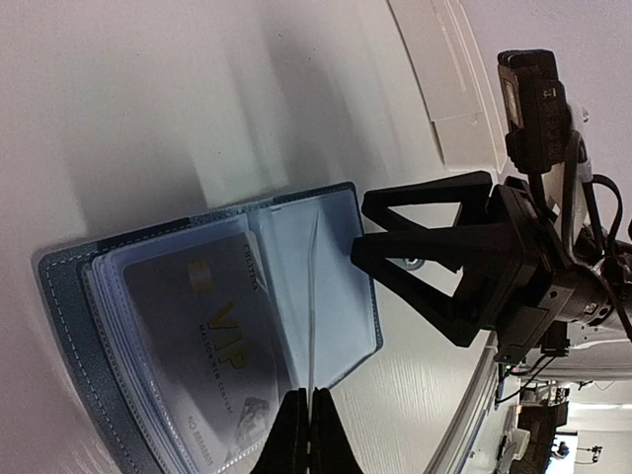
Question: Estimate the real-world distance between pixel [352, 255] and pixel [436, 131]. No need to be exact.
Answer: Around 24 cm.

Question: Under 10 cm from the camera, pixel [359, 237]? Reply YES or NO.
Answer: NO.

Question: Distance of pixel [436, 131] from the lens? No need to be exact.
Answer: Around 34 cm.

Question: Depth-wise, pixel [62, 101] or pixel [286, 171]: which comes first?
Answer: Pixel [62, 101].

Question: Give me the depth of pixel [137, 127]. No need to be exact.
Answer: Around 11 cm.

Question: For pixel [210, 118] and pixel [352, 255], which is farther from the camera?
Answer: Pixel [352, 255].

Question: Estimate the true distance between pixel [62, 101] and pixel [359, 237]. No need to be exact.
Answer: Around 14 cm.

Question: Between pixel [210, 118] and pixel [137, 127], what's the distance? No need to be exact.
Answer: Around 3 cm.

